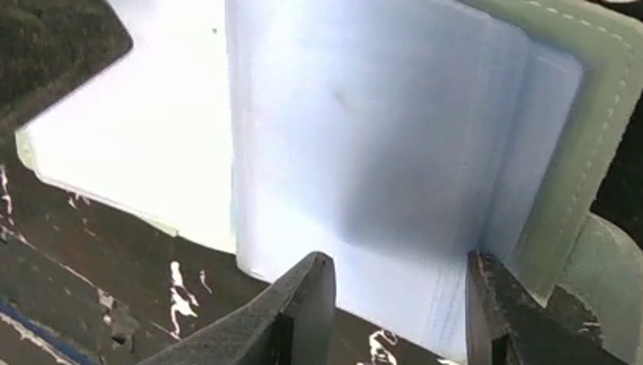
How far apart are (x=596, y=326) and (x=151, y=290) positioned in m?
0.162

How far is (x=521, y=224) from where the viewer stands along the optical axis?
0.443ft

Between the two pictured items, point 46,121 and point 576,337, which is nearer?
point 576,337

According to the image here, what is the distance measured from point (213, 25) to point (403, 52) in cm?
4.8

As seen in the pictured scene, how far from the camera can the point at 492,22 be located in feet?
0.377

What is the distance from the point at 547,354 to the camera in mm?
83

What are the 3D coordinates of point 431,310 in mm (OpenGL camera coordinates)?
(26, -31, -160)

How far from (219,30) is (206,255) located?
87 millimetres

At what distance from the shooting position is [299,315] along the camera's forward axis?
11.4 centimetres

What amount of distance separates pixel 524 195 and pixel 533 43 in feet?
0.104

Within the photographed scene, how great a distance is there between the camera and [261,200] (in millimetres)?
168

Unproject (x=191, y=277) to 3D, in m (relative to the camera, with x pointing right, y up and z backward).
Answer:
(-0.041, -0.031, -0.231)

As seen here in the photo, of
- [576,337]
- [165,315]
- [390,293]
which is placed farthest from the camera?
[165,315]

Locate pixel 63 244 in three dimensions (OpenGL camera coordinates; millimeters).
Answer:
(-93, -23, -269)

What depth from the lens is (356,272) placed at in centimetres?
16.5

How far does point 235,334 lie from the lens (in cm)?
9.8

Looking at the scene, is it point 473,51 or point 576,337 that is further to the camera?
point 473,51

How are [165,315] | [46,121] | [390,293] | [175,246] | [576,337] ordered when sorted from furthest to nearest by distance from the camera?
[165,315]
[175,246]
[46,121]
[390,293]
[576,337]

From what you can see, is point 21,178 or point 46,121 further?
point 21,178

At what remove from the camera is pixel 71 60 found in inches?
5.03

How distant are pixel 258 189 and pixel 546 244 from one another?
0.069 meters

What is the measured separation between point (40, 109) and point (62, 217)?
13.6 cm

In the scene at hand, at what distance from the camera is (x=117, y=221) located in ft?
0.778
